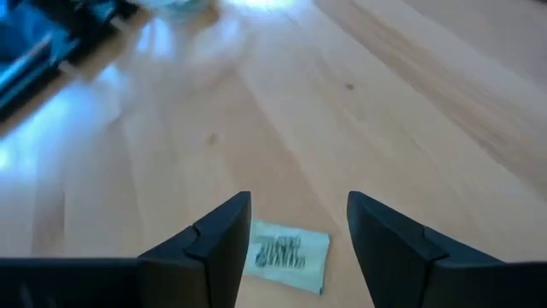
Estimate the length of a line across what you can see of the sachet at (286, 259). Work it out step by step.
Actual span ≈ 3.5 cm
Edge pixels: (282, 283), (293, 228)
Span in the image = √((293 − 282)² + (283 − 228)²) = 56 px
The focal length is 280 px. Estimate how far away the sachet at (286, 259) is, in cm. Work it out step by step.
Distance from the camera = focal length × actual span ÷ span in the image = 280 × 3.5 ÷ 56 = 17.5 cm
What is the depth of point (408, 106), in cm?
18.8
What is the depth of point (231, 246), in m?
0.064
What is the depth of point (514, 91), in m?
0.163
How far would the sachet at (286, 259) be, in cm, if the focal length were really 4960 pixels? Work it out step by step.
Distance from the camera = focal length × actual span ÷ span in the image = 4960 × 3.5 ÷ 56 = 310.0 cm
